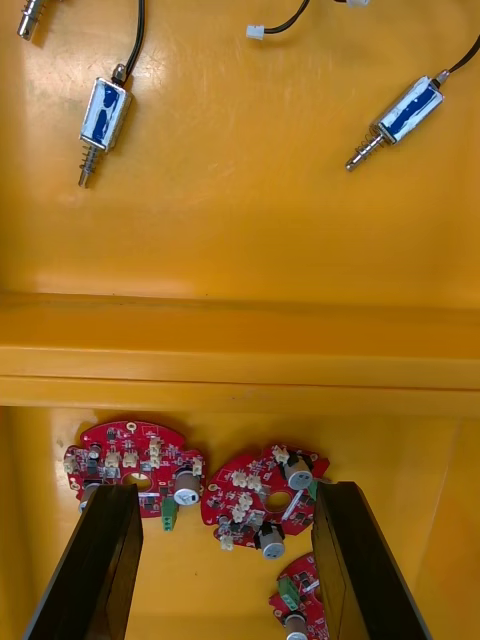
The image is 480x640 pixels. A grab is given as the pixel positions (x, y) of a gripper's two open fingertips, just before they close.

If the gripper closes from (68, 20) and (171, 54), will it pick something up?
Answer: No

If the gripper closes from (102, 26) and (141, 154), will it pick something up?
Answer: No

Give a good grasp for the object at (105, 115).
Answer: [[67, 121], [135, 155]]

